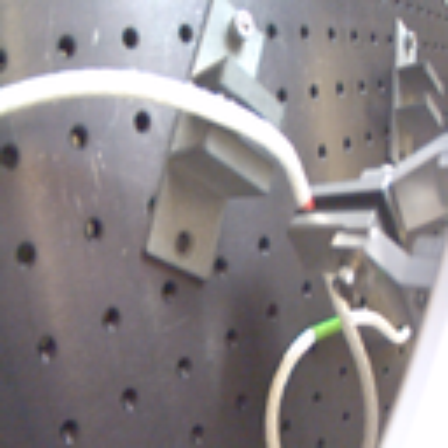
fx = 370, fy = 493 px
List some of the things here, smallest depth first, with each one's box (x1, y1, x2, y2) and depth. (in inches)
- gray plastic bracket: [147, 0, 284, 280]; 5.2 in
- gray plastic bracket: [388, 21, 444, 161]; 9.6 in

